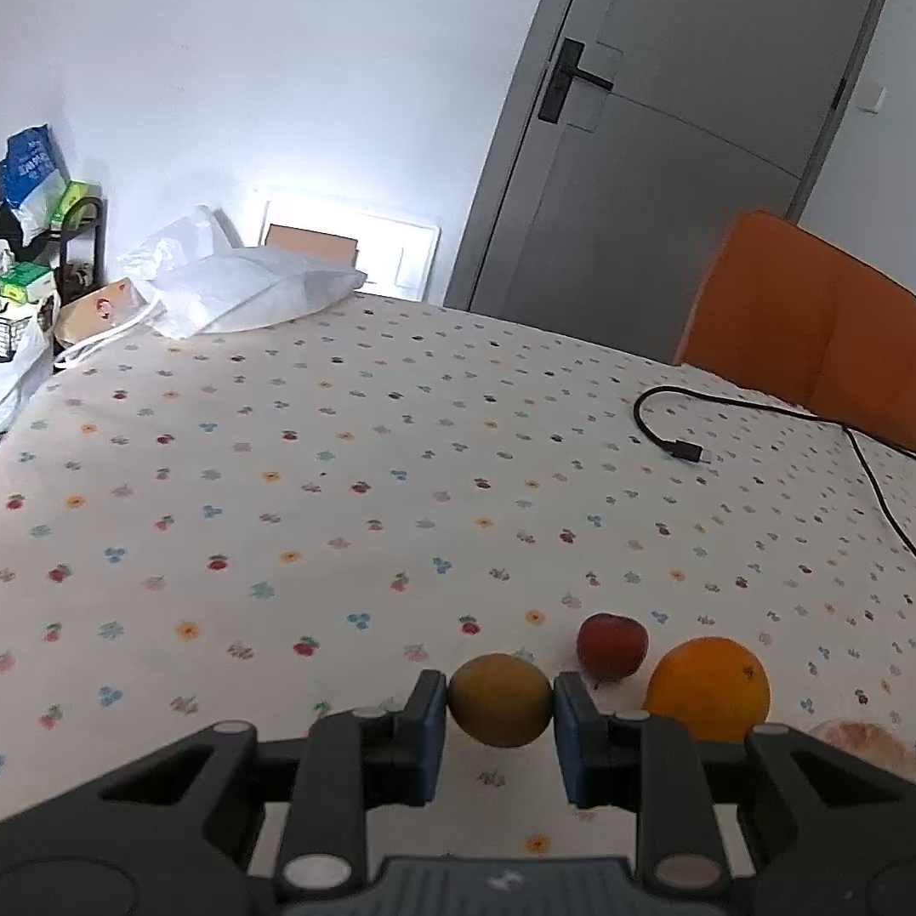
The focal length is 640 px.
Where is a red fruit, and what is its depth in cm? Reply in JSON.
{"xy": [612, 645], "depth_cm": 20.6}
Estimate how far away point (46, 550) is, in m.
0.178
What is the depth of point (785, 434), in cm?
47.9
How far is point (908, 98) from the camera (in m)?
1.066
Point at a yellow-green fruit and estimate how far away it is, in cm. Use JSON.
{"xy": [499, 696], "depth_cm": 13.6}
